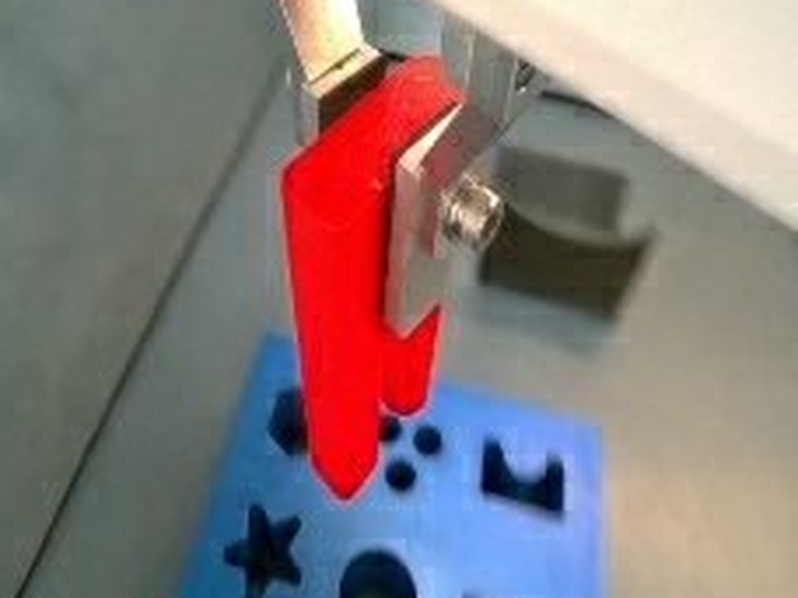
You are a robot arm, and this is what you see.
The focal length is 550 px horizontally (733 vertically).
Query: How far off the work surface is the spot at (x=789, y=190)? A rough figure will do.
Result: Its height is 30 cm.
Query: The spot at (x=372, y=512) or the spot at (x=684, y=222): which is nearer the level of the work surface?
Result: The spot at (x=684, y=222) is lower.
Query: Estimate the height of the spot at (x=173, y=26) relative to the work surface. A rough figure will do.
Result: It's 9 cm up.
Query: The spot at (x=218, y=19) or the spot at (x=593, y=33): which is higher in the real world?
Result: The spot at (x=593, y=33) is higher.
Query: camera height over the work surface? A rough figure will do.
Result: The camera is at 34 cm.
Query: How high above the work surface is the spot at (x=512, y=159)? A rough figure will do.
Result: Its height is 3 cm.
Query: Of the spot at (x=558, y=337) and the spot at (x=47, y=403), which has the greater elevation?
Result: The spot at (x=47, y=403) is higher.
